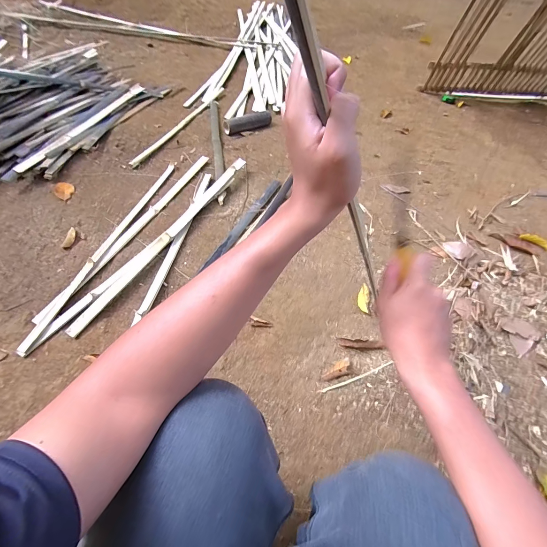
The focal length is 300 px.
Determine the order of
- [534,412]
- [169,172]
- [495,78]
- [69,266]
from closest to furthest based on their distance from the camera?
[534,412] < [69,266] < [169,172] < [495,78]

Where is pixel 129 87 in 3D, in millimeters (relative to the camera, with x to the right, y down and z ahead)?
(-838, -1084, 1739)

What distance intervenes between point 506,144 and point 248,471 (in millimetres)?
2254

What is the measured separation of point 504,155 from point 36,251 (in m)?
2.242

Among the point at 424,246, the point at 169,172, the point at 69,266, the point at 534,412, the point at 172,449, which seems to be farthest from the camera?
the point at 169,172

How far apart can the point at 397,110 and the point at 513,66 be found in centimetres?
95.0

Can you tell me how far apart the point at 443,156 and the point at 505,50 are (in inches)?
42.36

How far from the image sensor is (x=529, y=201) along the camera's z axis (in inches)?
52.33

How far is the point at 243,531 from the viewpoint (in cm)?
25.9

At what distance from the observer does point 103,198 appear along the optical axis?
1196 mm

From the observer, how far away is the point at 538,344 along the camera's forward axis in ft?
2.851

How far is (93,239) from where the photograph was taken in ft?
3.501

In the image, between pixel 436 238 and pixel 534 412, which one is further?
pixel 436 238

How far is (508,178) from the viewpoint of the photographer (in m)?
1.475

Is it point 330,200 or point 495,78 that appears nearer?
point 330,200

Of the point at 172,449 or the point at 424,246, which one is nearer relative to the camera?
the point at 172,449

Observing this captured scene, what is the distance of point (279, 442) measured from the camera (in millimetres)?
687

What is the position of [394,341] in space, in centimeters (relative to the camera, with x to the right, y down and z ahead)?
(13.8, 7.7, 33.9)

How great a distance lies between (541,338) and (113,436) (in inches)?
43.93

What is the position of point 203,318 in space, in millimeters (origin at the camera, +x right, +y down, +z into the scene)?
(-64, 42, 271)

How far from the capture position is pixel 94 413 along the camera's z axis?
9.35 inches

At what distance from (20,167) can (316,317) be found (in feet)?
4.342

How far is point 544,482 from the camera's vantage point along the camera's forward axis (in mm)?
661
